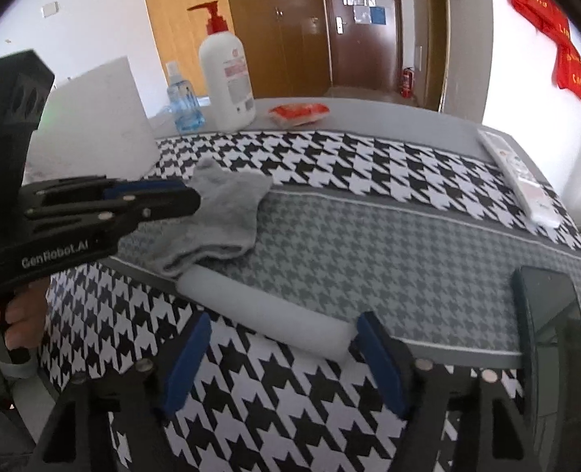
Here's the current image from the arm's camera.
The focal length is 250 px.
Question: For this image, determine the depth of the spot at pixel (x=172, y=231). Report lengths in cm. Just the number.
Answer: 18.1

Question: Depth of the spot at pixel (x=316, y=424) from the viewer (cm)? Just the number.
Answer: 8.9

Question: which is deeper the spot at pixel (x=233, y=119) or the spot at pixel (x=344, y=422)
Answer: spot at pixel (x=233, y=119)

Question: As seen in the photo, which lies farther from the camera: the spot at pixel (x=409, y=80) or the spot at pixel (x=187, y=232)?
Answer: spot at pixel (x=409, y=80)

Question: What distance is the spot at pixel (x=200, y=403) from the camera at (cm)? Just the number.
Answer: 9.9

